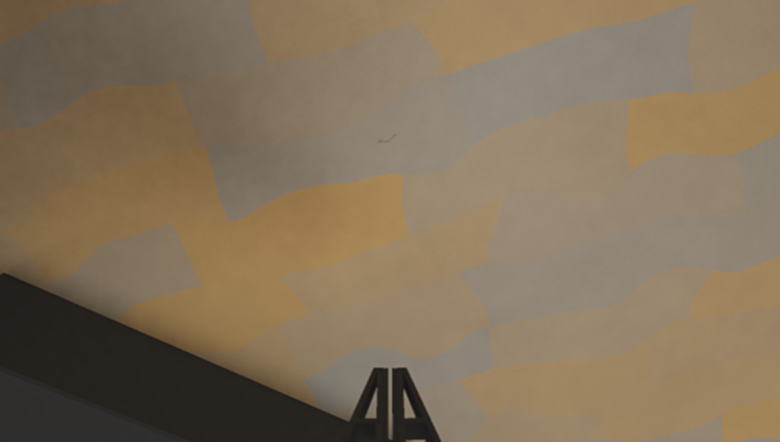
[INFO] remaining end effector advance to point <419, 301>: 5cm
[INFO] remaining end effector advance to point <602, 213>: 5cm
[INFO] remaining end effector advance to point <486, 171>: 5cm
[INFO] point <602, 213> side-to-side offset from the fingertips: Right by 7cm
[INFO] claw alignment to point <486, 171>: Right by 3cm / up by 4cm
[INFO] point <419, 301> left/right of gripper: Right
